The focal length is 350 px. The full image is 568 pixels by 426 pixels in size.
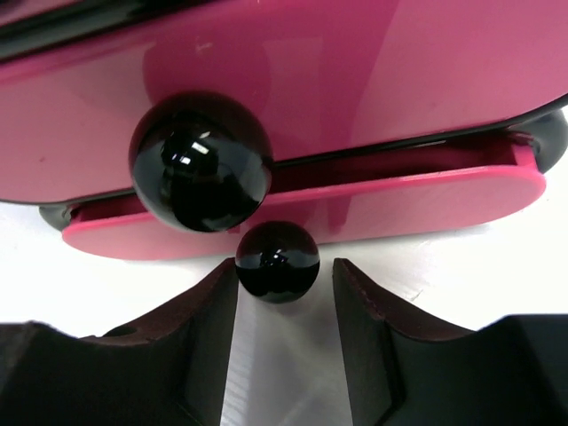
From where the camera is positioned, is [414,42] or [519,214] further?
[519,214]

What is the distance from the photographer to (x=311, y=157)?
9.8cm

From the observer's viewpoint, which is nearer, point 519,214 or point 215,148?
point 215,148

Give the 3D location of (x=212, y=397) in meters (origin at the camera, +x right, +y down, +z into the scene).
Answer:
(-0.022, 0.052, 0.100)

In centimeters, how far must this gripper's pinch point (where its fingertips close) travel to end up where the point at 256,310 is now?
2.4

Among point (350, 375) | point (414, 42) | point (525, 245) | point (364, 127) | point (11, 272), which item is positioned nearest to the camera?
point (414, 42)

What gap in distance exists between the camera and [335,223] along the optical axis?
126 millimetres

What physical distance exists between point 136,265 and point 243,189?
13.2cm

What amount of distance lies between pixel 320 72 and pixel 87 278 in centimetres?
17.2

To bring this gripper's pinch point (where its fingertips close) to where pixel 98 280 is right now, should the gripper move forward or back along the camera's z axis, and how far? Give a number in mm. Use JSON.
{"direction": "forward", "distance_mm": 34}

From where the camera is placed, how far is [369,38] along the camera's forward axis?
65 mm

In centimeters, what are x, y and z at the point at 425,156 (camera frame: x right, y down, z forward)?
(4.0, -1.7, 10.2)

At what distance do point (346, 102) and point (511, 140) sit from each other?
57mm

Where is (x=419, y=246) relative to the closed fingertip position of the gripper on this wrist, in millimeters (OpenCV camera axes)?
(58, -10, 1)

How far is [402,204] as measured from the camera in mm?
115

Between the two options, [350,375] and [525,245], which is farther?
[525,245]

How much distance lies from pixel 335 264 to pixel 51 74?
0.360 feet

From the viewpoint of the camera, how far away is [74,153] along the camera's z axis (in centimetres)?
9.2

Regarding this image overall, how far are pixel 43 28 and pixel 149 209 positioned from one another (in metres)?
0.037

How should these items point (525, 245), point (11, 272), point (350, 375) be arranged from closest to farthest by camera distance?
1. point (350, 375)
2. point (525, 245)
3. point (11, 272)

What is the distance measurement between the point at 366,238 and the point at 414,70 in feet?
0.305

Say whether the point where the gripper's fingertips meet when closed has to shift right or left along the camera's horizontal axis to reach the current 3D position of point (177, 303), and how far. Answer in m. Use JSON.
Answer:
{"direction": "left", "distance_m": 0.028}

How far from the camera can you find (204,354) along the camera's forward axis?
91 mm

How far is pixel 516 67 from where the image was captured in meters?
0.073

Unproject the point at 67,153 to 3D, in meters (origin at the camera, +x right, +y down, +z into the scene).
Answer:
(-0.059, -0.016, 0.092)

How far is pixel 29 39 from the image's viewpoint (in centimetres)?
6.4

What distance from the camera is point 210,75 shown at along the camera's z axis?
0.070m
